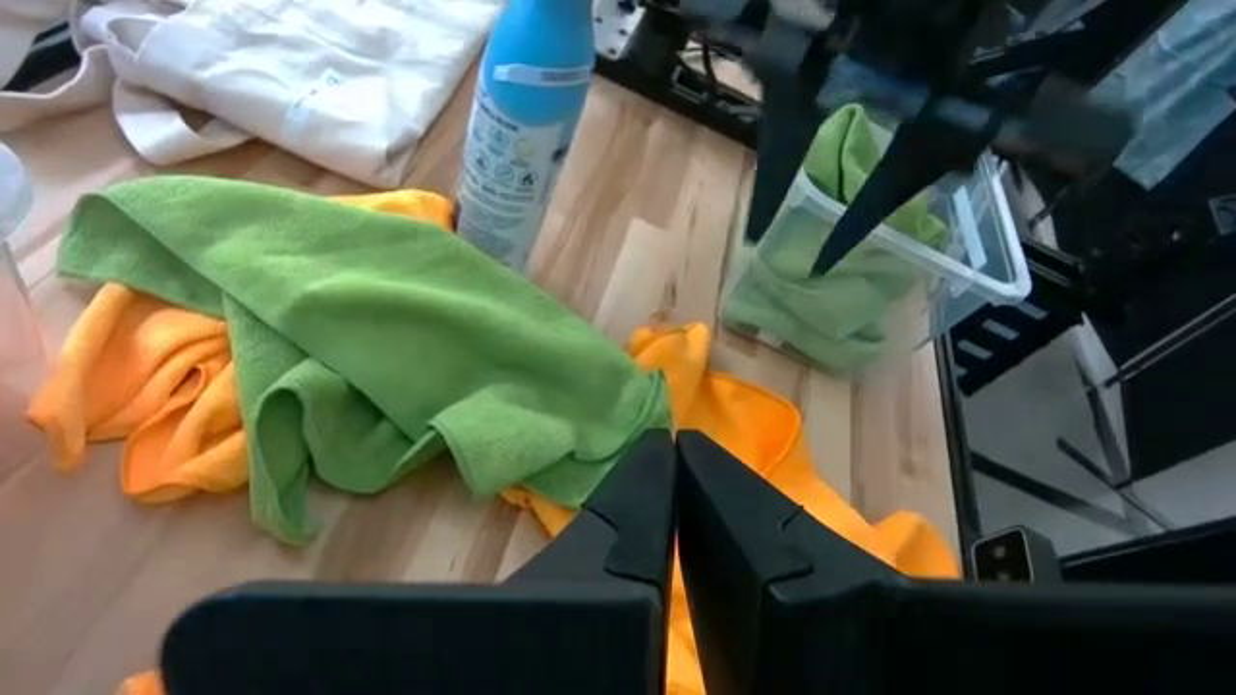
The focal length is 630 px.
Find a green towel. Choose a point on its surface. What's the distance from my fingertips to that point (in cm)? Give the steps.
Where the fingertips would meet: at (680, 462), depth ~ 11.0 cm
Green towel: at (389, 329), depth ~ 34.4 cm
Ahead = object depth - fingertip depth = 34.4 - 11.0 = 23.4 cm
Right of the fingertips ~ -13.9 cm
Down from the fingertips ~ -3.2 cm
Total distance = sqrt(ahead**2 + right**2 + down**2) = sqrt(23.4**2 + (-13.9)**2 + (-3.2)**2) = 27.4 cm
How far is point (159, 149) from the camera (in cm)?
40.0
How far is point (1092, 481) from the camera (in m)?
2.048
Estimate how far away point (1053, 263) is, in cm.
76.1
